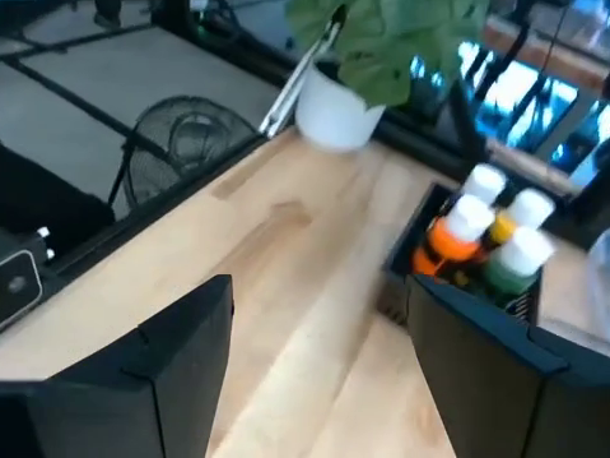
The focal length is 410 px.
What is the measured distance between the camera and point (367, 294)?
340 millimetres

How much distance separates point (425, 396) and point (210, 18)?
1.835 feet

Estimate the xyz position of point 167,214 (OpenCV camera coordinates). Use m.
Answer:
(-0.113, -0.011, 0.335)

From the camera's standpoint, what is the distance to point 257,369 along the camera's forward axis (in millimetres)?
266

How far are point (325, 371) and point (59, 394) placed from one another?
10.12 inches

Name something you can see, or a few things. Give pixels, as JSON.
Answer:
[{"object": "black tray", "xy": [445, 273]}]

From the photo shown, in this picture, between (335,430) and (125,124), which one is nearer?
(335,430)

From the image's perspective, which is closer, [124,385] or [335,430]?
[124,385]

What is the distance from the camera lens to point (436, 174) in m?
0.518

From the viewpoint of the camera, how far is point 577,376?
0.058 meters

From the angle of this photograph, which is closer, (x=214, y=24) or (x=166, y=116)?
(x=214, y=24)

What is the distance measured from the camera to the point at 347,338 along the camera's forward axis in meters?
0.303

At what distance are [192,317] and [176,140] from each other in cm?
117.6

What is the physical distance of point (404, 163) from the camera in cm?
51.1

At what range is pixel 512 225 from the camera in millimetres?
328

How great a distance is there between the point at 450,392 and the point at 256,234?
0.275m

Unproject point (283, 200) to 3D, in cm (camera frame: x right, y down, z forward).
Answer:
(-2.1, -2.7, 39.2)

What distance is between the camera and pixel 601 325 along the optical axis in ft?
1.312
